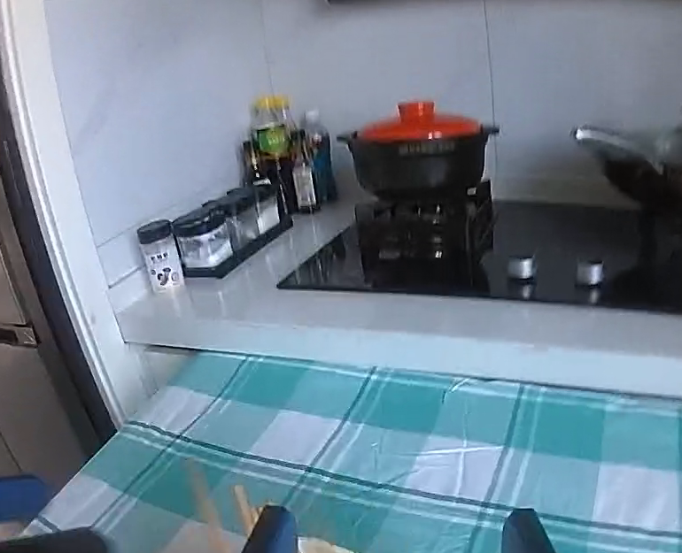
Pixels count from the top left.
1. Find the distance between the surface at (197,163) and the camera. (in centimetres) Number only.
97
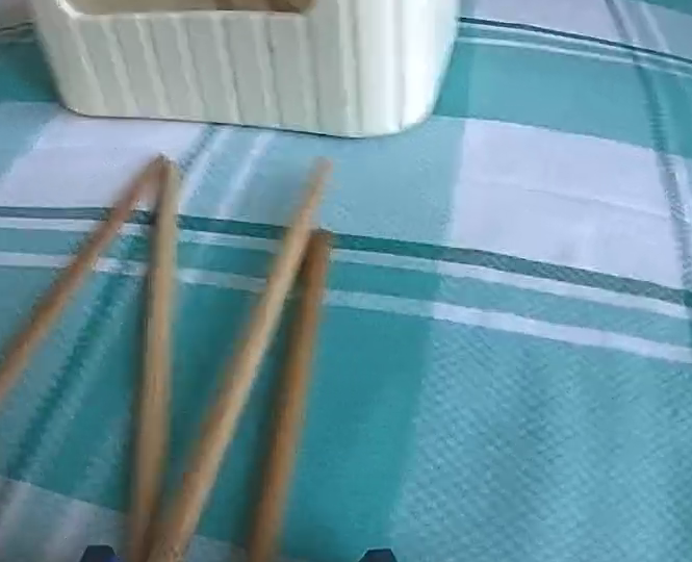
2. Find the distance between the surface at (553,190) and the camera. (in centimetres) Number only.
21
